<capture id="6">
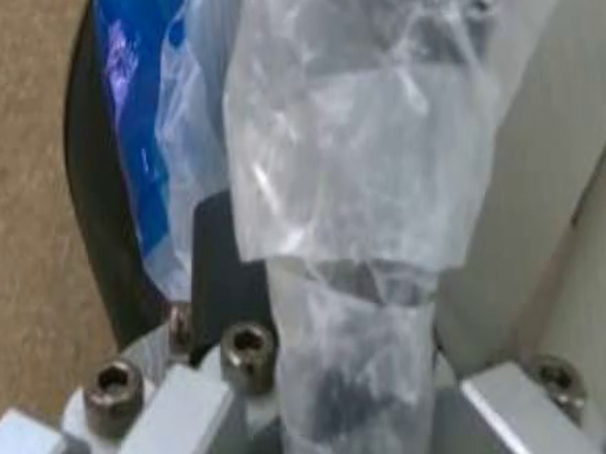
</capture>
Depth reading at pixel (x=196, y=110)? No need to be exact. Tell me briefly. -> 145 mm from the camera.
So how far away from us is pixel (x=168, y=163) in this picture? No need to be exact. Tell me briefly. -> Its depth is about 152 mm.
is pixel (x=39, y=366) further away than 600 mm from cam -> No.
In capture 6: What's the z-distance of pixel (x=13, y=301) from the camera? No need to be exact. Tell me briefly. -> Close to 373 mm.
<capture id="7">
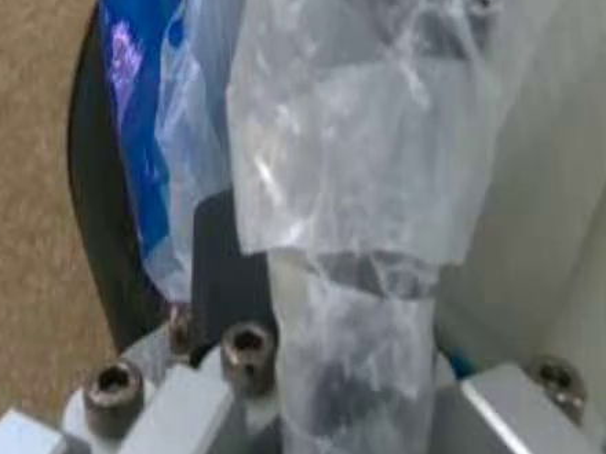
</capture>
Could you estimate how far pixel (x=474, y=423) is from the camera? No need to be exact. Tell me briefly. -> Around 92 mm.
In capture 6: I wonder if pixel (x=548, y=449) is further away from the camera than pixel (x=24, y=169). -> No.
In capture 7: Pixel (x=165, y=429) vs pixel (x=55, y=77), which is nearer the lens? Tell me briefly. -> Pixel (x=165, y=429), by the look of it.
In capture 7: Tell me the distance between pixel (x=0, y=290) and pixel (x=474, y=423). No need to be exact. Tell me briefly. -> ~354 mm
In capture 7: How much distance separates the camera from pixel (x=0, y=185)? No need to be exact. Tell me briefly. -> Pixel (x=0, y=185) sits about 405 mm away.
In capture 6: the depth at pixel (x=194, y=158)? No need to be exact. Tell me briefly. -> The depth is 146 mm.
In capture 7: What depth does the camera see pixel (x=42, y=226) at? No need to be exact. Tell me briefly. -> Approximately 405 mm.
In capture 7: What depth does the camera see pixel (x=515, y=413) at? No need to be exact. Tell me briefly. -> Its depth is about 89 mm.
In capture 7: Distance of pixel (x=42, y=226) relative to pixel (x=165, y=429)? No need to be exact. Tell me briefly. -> Straight line: 354 mm.
